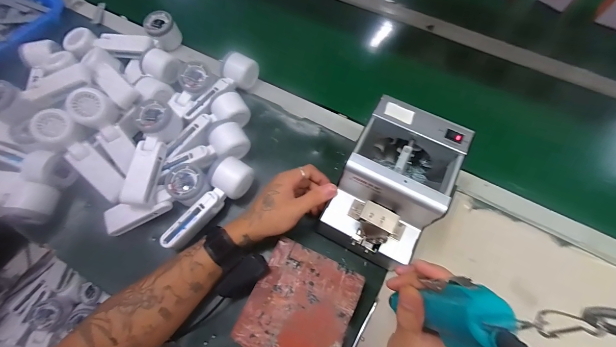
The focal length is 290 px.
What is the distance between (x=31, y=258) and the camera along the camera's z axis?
59.6cm

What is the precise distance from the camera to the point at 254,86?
1.824 ft

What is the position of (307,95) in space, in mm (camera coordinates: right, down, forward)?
(-4, -359, 1318)

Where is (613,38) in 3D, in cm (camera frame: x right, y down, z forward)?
(96.3, -42.6, 93.8)

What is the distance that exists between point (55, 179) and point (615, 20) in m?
1.125

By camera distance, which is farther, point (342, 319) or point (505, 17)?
point (505, 17)

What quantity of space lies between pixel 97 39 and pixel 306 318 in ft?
1.965

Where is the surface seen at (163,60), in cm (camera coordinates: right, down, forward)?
(-26.5, -20.6, 51.5)

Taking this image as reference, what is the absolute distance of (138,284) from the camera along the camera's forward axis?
353mm

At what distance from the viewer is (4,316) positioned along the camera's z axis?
1.973 ft

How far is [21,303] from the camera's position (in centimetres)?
59.4

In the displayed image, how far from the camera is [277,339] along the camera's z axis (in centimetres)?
35.8

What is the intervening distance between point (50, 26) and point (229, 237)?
57.0 cm

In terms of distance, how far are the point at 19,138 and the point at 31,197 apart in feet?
0.331

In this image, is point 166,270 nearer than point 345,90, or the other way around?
point 166,270

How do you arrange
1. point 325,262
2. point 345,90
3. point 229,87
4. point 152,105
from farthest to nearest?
point 345,90 > point 229,87 > point 152,105 > point 325,262

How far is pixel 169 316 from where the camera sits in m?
0.355

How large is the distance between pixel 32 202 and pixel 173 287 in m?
0.274

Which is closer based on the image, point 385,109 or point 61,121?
point 385,109

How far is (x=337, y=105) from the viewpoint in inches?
52.76

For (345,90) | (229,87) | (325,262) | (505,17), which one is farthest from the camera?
(345,90)

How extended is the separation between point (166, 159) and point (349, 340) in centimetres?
37.9

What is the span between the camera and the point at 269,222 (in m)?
0.380
